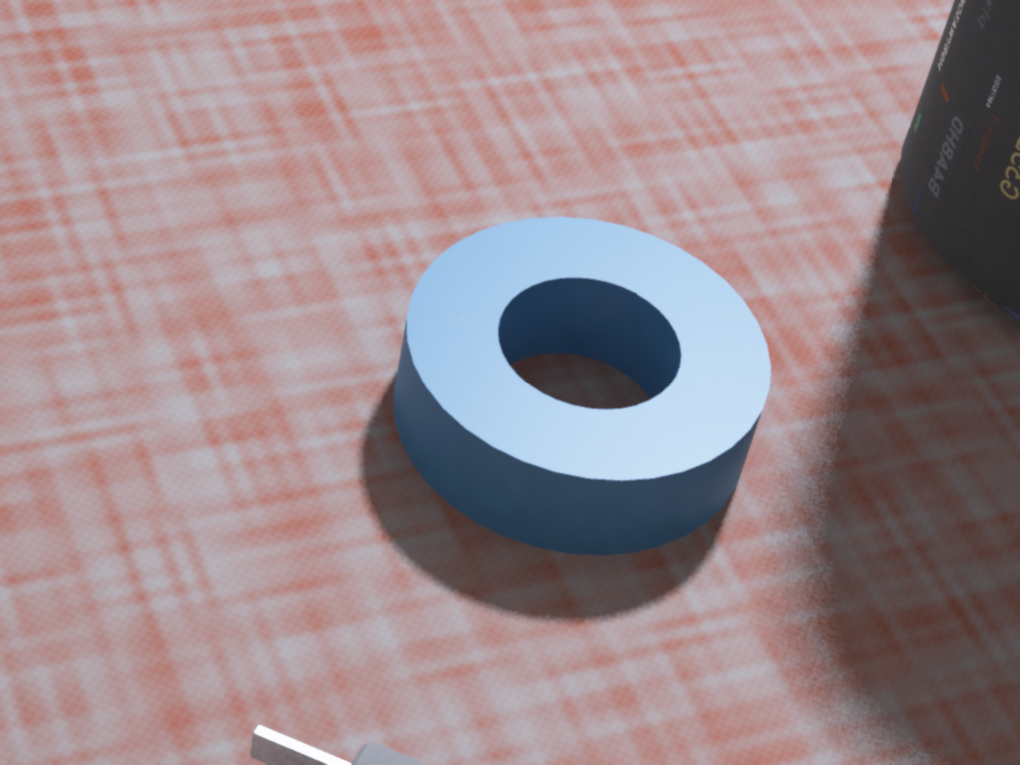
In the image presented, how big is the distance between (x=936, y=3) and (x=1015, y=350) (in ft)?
0.355

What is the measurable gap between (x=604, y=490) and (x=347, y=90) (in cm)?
12.5

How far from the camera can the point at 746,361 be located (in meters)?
0.416

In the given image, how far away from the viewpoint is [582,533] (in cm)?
40.1

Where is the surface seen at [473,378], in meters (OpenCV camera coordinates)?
(-0.006, -0.001, 0.403)

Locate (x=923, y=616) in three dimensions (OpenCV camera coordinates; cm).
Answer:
(7.0, 3.9, 40.7)

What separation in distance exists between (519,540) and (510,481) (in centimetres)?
1.3

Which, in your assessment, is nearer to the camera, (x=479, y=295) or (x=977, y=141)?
(x=479, y=295)

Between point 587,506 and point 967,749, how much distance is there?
0.238 ft

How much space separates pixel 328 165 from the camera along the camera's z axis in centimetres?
46.4

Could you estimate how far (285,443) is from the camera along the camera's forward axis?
1.351 feet

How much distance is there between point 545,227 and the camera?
17.01 inches

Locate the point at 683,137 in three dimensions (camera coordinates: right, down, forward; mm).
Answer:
(35, -49, 486)

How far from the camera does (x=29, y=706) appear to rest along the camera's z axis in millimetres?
366

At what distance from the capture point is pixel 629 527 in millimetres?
401

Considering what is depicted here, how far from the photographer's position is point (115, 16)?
19.11 inches

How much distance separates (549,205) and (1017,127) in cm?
9.0

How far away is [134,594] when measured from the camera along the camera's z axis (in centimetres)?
38.5

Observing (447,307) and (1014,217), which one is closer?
(447,307)

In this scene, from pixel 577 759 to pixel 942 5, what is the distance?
22.8cm
